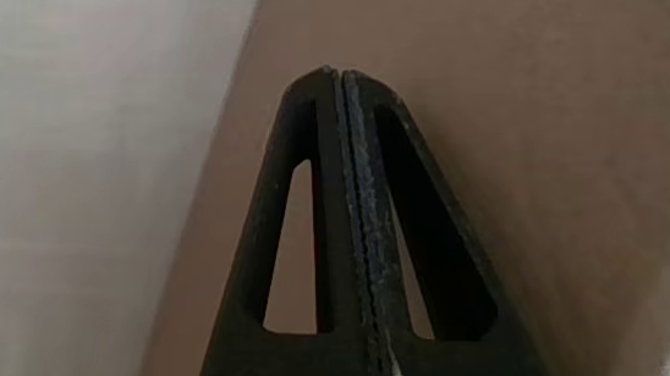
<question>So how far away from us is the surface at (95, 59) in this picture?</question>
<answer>17.3 cm</answer>
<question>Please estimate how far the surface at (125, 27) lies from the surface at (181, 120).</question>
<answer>2.6 cm</answer>
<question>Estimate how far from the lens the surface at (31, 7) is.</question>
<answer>16.4 cm</answer>
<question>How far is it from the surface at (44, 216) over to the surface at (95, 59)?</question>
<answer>3.8 cm</answer>
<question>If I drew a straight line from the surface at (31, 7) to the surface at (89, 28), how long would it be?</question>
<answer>1.3 cm</answer>
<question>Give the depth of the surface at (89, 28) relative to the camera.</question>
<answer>17.0 cm</answer>
